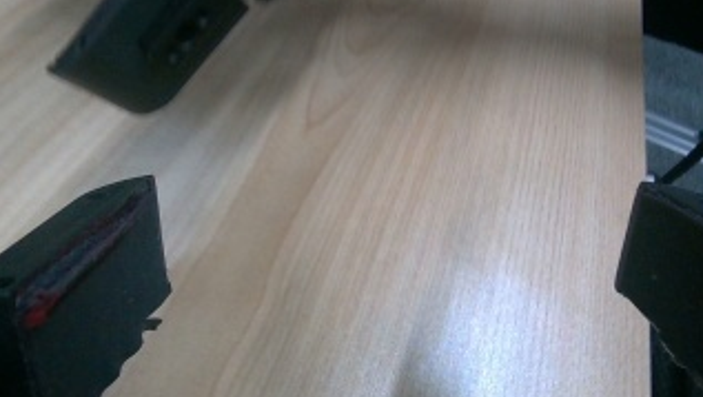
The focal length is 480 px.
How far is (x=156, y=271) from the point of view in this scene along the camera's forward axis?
0.281 feet

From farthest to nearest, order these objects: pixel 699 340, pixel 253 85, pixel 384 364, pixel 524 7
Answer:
pixel 524 7 → pixel 253 85 → pixel 384 364 → pixel 699 340

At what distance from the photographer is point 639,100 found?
215mm

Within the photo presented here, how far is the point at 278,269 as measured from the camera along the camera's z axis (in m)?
0.145

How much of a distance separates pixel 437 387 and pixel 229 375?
0.056 meters

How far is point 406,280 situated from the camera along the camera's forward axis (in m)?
0.150

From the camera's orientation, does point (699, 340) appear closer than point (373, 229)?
Yes

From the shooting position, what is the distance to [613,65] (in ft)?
0.743

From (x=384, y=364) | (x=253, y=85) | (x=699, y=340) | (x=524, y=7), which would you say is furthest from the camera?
(x=524, y=7)

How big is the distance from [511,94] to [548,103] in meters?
0.017

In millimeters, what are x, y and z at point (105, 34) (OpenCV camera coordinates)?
(-50, -34, 96)

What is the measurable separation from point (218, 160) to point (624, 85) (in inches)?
7.24

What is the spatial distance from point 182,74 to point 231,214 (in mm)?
54

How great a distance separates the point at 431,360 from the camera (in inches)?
5.40

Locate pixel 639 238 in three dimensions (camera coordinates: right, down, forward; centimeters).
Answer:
(5.1, 0.7, 8.6)

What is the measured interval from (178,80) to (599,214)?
150 mm

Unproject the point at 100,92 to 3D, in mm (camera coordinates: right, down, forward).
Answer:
(-55, -24, 105)

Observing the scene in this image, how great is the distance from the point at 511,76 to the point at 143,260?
0.590ft

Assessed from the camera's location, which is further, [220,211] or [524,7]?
[524,7]

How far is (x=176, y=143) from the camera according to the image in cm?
16.5

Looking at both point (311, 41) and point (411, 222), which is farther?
point (311, 41)

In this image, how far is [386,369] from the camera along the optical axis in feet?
0.439

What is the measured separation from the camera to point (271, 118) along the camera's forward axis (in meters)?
0.177
